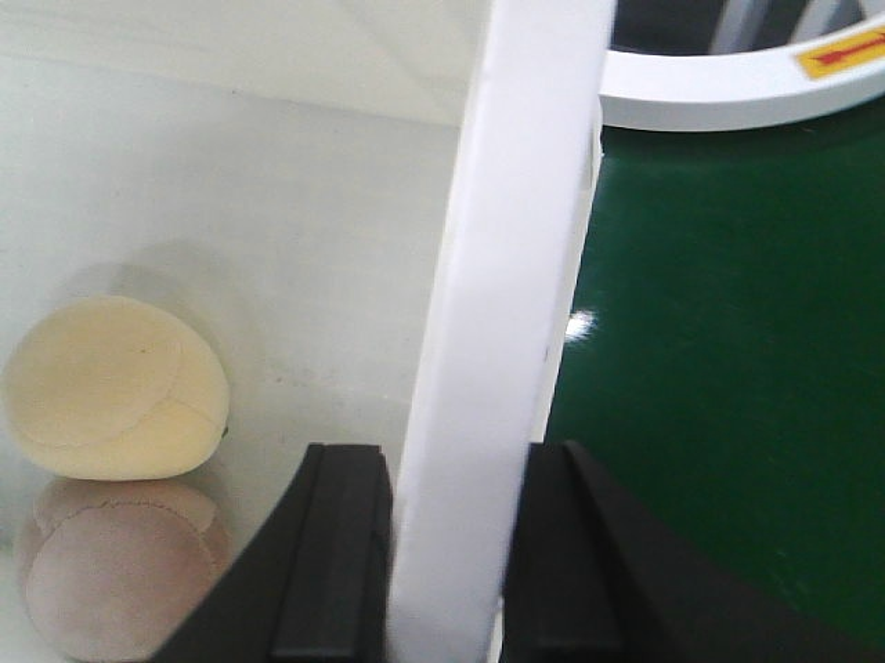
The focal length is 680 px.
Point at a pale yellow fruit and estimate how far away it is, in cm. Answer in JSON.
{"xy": [115, 390], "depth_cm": 25.9}
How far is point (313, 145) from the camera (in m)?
0.330
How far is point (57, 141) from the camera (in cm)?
34.4
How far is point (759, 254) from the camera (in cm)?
42.5
